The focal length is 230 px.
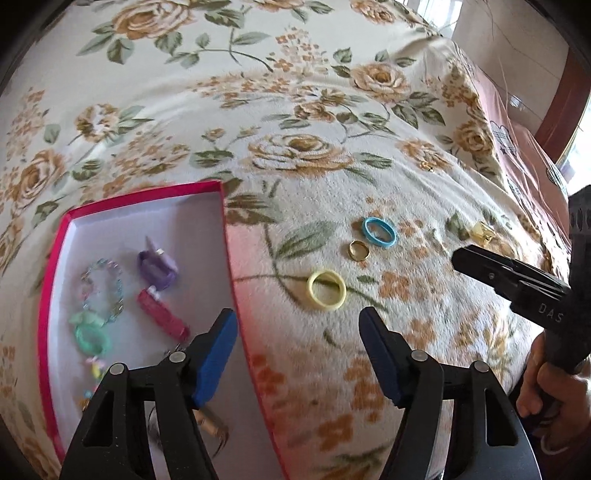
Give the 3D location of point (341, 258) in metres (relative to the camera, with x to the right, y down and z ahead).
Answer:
(0.042, 0.006, 0.224)

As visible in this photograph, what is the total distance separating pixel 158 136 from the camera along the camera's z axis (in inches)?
11.73

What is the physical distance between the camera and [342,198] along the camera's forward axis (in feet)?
0.878

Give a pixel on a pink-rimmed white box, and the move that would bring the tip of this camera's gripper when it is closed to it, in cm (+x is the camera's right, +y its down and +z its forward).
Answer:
(148, 199), offset (-16.7, -9.3, 7.7)

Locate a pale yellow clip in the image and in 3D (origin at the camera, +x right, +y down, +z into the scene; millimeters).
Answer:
(482,233), at (278, -30, 263)

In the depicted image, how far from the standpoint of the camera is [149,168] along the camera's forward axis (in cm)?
26.4

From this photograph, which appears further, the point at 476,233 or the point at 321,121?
the point at 321,121

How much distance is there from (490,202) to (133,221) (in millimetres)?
602

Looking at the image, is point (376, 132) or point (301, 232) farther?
point (376, 132)

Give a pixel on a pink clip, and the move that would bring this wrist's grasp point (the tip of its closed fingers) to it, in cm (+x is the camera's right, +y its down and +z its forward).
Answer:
(163, 314), offset (-11.0, 1.5, 2.5)

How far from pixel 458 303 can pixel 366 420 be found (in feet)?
0.523

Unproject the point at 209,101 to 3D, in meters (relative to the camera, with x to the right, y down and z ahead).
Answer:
(-0.178, -0.300, 0.354)

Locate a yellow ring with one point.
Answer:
[326, 289]

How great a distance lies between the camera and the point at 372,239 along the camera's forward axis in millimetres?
238

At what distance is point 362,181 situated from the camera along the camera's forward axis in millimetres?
290

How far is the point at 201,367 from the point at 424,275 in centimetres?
23.1

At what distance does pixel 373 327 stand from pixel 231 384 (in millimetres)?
117

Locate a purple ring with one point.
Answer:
[157, 268]

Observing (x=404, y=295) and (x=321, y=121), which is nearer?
(x=404, y=295)

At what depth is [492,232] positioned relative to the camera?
259 mm

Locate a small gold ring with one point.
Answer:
(358, 250)

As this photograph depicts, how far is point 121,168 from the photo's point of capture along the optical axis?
26.0 centimetres

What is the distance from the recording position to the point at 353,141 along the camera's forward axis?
0.352 metres
